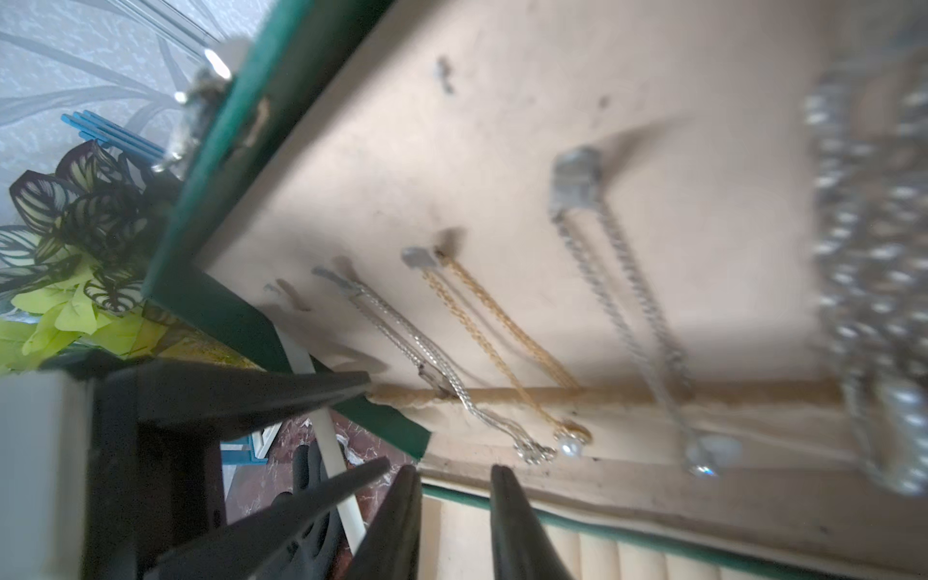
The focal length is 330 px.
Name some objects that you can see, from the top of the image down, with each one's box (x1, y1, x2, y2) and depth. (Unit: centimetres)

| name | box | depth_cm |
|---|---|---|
| silver chain necklace | [550, 147, 717, 475] | 6.1 |
| gold chain necklace | [402, 247, 592, 457] | 13.5 |
| silver chain necklace | [312, 267, 556, 464] | 14.5 |

